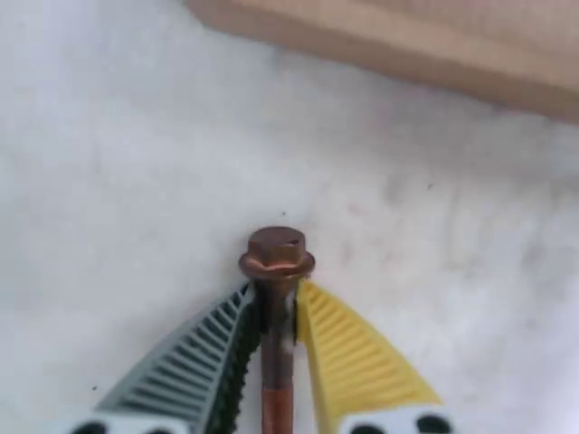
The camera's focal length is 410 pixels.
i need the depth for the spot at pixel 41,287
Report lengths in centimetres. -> 11.8
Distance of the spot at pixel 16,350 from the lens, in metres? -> 0.121
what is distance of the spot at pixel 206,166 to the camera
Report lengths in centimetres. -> 11.6
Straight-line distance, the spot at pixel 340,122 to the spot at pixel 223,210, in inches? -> 1.6
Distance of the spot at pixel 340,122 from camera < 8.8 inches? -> yes
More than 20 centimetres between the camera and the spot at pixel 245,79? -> no
